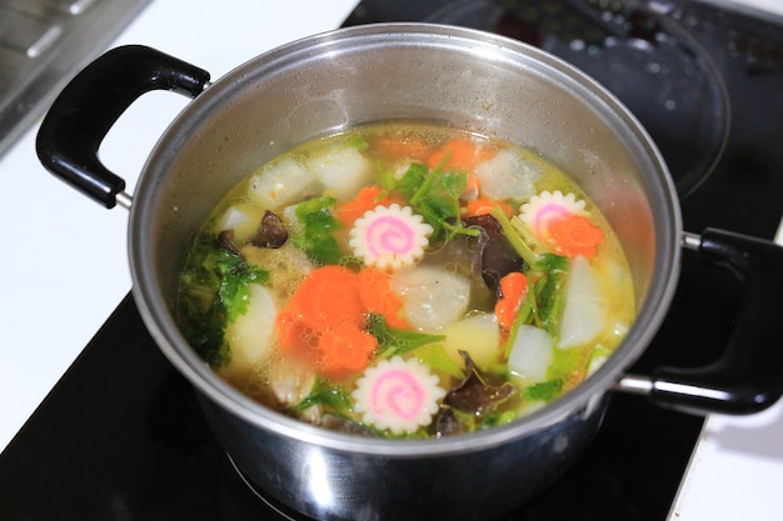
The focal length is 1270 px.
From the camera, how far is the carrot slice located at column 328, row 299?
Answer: 57.2 cm.
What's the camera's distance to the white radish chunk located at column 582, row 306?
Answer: 57.0 cm.
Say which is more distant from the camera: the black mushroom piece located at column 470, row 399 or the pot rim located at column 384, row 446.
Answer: The black mushroom piece.
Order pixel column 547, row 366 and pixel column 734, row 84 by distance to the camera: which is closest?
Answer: Pixel column 547, row 366.
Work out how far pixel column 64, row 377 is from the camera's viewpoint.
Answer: 57.8 cm.
